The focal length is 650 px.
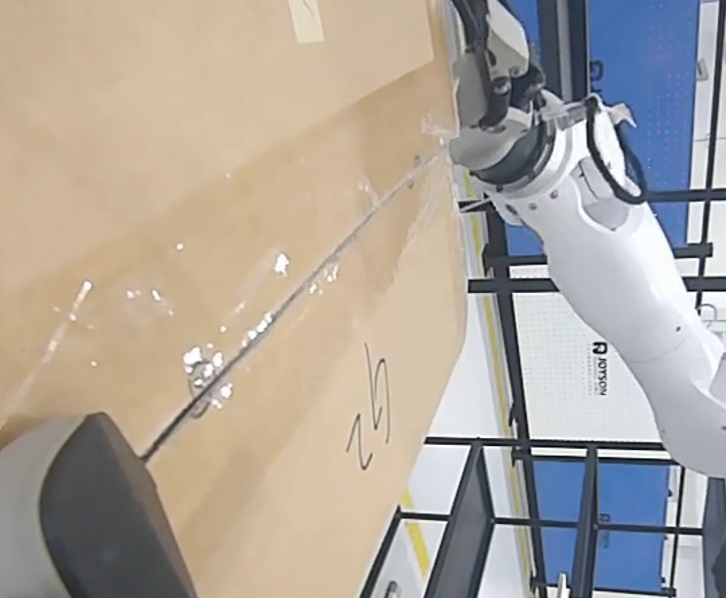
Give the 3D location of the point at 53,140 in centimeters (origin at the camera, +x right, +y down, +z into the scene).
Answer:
(-5.9, -2.9, 13.7)

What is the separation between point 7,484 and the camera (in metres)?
0.096

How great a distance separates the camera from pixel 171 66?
170 millimetres

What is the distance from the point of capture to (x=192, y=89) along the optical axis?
6.90 inches

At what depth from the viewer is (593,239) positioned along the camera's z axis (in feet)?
1.635

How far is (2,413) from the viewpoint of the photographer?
0.369 feet

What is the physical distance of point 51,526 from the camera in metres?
0.090

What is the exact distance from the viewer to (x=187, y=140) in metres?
0.172

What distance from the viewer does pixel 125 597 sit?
9.3 centimetres

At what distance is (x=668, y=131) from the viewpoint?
2.839 m
